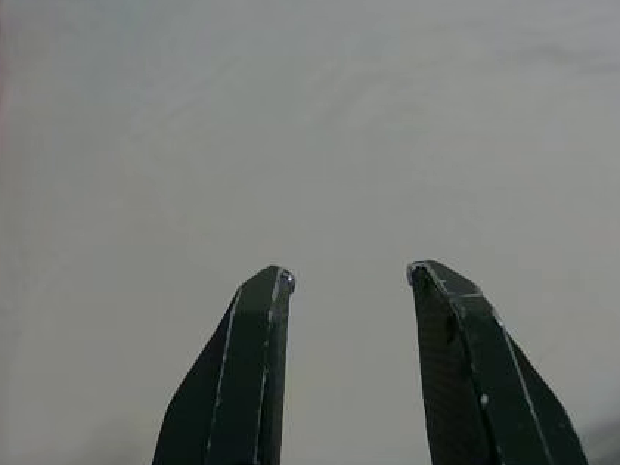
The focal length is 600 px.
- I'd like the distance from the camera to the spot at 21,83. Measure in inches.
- approximately 19.0 inches
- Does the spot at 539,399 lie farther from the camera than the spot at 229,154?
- nope
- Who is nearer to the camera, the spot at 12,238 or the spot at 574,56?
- the spot at 12,238
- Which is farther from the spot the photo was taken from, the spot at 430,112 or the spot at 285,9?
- the spot at 285,9
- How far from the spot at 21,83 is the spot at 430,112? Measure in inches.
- approximately 12.7 inches
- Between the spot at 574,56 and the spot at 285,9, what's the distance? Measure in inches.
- approximately 9.4 inches
